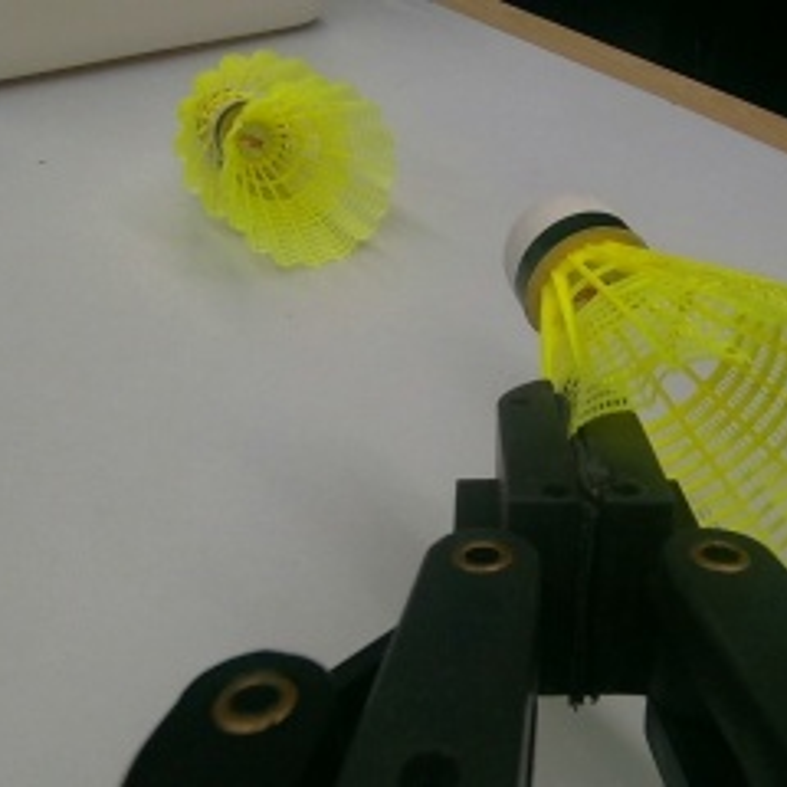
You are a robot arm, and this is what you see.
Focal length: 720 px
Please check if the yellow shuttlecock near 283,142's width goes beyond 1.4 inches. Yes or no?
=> Yes
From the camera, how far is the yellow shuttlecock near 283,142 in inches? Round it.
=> Roughly 10 inches
